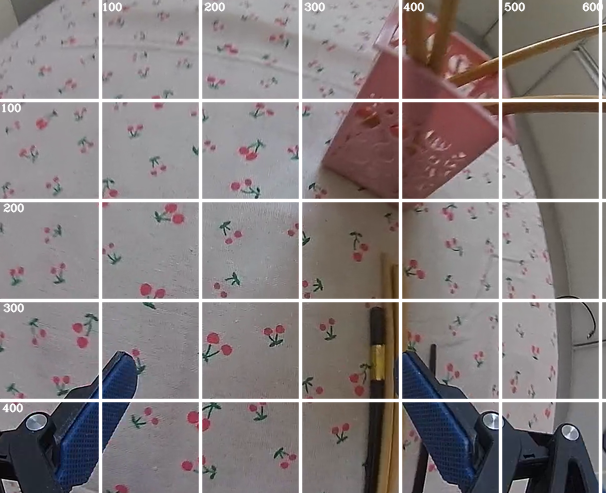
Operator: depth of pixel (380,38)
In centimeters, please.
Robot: around 11.6cm
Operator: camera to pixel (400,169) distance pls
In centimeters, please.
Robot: around 17.8cm
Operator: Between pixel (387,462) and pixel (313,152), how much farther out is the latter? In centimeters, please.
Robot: around 5.6cm
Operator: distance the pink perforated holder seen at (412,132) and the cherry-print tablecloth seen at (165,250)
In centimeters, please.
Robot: around 14.2cm
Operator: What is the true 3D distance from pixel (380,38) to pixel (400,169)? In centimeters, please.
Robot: around 8.0cm
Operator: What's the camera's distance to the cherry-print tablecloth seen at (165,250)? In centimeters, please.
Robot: around 15.5cm
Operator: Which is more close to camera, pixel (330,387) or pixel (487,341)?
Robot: pixel (330,387)
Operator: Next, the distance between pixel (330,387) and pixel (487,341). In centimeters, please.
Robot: around 13.2cm
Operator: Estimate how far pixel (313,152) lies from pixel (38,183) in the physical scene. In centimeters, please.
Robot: around 17.9cm
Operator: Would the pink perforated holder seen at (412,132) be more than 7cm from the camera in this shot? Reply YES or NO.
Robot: YES
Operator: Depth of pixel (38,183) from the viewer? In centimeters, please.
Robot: around 14.2cm
